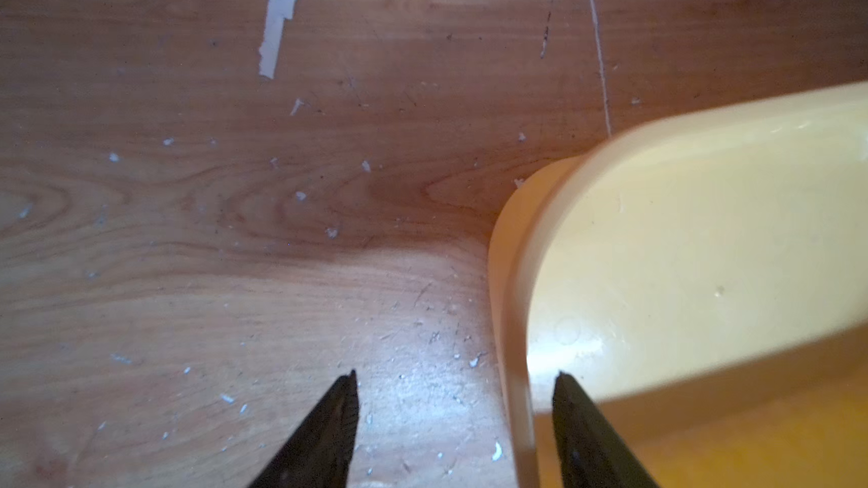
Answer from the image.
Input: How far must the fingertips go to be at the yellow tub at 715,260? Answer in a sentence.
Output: I estimate 14.1 centimetres.
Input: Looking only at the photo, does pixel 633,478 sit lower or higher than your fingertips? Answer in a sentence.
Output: Pixel 633,478 is lower in the photo.
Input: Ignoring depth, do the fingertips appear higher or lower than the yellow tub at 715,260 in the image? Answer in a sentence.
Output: In the image, the fingertips appear lower than the yellow tub at 715,260.
